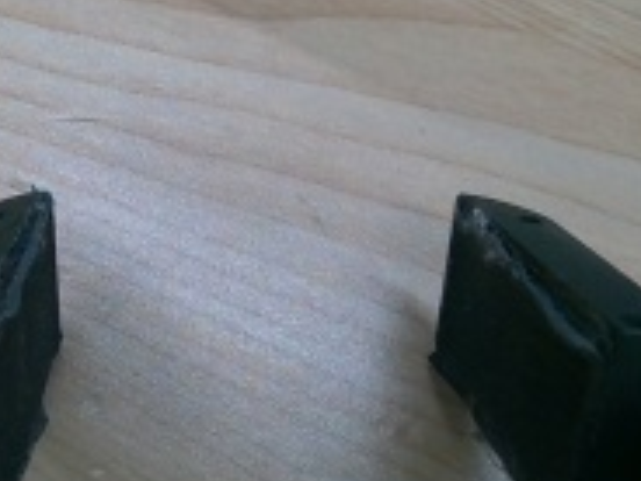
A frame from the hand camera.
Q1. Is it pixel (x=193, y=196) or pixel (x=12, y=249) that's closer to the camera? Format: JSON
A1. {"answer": "pixel (x=12, y=249)"}

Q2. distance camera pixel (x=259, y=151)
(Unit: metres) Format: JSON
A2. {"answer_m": 0.12}

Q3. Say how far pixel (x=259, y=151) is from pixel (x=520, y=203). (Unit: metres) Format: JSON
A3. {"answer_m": 0.04}

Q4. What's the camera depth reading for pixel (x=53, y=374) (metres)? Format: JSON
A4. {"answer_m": 0.10}

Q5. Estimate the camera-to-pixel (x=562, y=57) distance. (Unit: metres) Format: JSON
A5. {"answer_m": 0.14}

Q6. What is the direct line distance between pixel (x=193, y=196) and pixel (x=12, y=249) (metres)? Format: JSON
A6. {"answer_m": 0.04}

